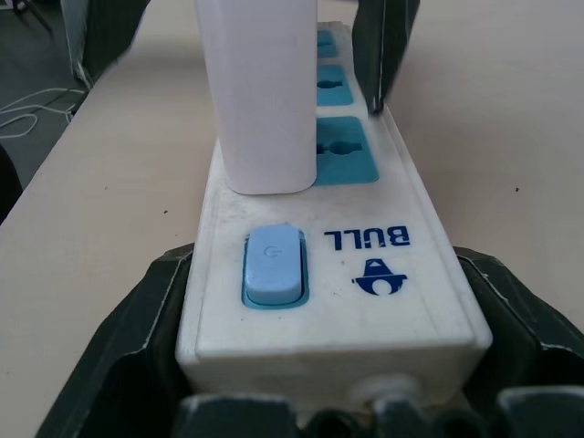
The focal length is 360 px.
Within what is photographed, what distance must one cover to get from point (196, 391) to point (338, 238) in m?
0.041

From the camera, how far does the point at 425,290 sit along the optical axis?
6.8 cm

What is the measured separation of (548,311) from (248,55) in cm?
7.2

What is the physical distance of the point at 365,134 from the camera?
10.5 centimetres

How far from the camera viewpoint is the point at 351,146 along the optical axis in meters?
0.103

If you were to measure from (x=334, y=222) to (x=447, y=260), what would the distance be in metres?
0.025

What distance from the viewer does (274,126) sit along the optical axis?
0.079m

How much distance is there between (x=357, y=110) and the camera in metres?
0.114

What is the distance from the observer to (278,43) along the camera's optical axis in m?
0.068

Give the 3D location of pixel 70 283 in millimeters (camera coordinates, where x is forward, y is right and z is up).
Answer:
(118, -72, -21)

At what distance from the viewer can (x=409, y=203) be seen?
8.5cm

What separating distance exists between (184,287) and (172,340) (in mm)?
13

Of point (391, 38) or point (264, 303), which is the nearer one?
point (264, 303)

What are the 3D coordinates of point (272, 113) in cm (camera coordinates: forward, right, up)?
(7.7, -0.3, 2.2)

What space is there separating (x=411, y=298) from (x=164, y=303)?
0.046 metres

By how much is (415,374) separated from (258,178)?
0.053 metres

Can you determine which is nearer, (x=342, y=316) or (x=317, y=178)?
(x=342, y=316)

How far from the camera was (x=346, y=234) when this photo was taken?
7.8 cm

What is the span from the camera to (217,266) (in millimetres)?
73

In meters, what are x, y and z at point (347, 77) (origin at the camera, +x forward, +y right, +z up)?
(0.131, 0.022, 0.052)
